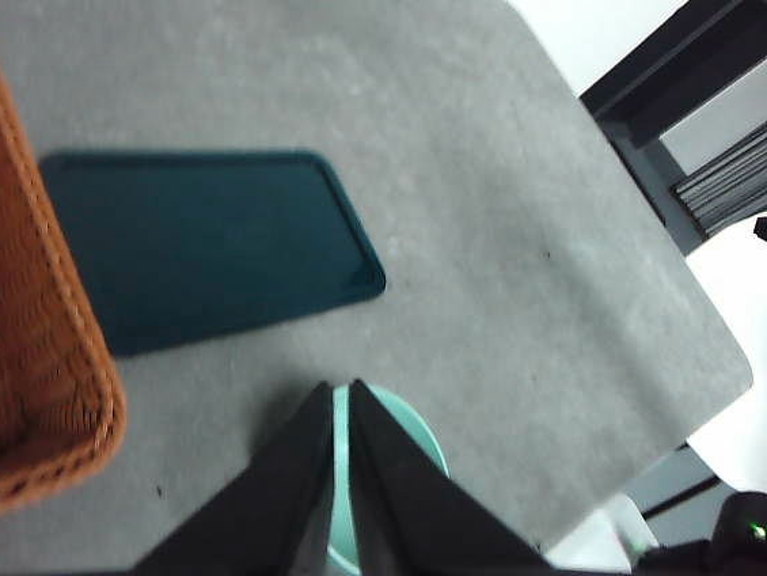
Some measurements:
Input: If a hook dragged the wicker basket at (x=8, y=364) horizontally until it lined up with the picture's centre, would it move left or right?
A: right B: left
Output: A
Input: If the wicker basket at (x=8, y=364) slid sideways at a constant speed, which way, right or left, would get it out of the photo sooner?
A: right B: left
Output: B
